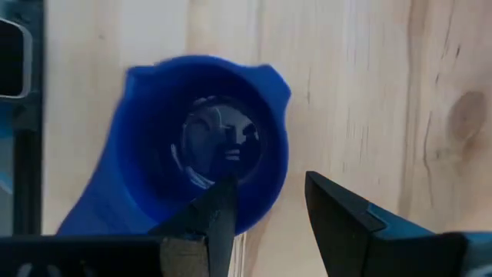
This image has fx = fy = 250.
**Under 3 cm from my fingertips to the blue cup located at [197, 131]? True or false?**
false

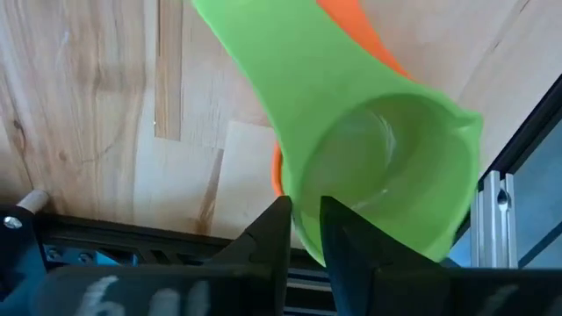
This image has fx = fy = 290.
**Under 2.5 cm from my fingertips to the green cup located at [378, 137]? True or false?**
false

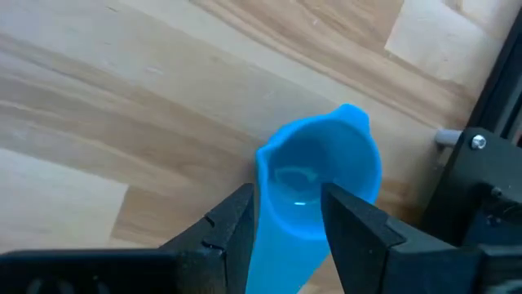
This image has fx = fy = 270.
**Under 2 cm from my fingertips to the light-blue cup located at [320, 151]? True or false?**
false

